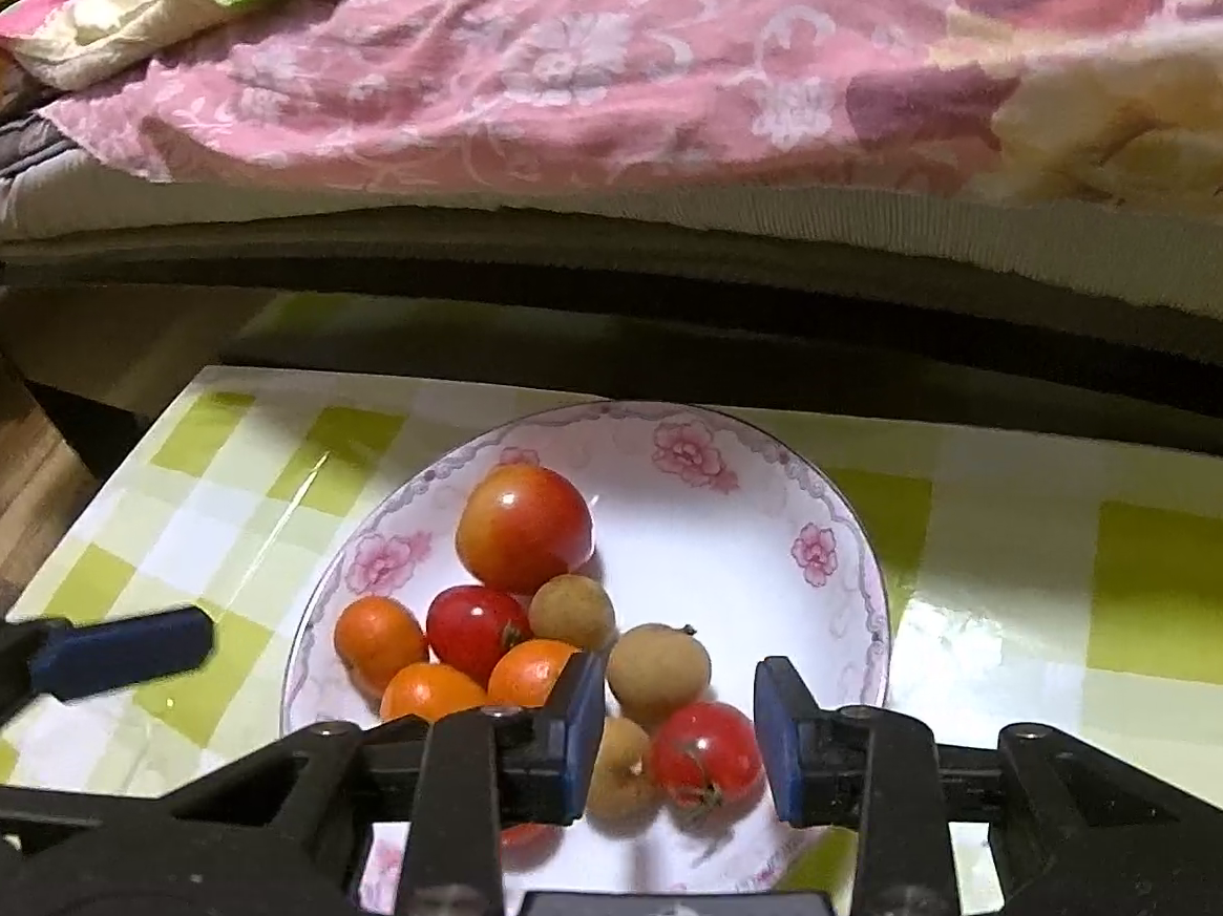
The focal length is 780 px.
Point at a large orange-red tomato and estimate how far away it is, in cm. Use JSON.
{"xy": [526, 529], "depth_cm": 23.4}
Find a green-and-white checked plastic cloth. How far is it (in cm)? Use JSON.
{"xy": [1162, 605], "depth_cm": 20.6}
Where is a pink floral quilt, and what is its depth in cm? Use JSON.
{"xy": [906, 46], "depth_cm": 17.3}
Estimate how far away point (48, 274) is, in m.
0.475
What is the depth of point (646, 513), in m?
0.265
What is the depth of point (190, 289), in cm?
38.2
